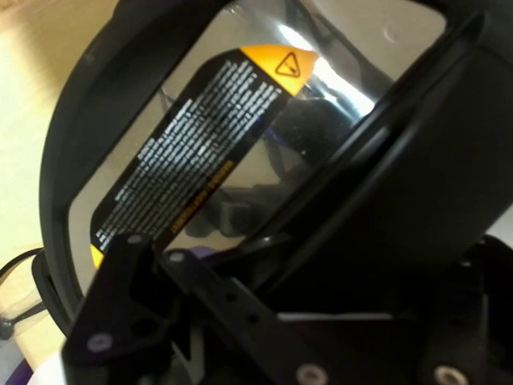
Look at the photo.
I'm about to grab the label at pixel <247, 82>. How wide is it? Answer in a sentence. A gripper closing on the label at pixel <247, 82> needs an opening of about 3.5 centimetres.
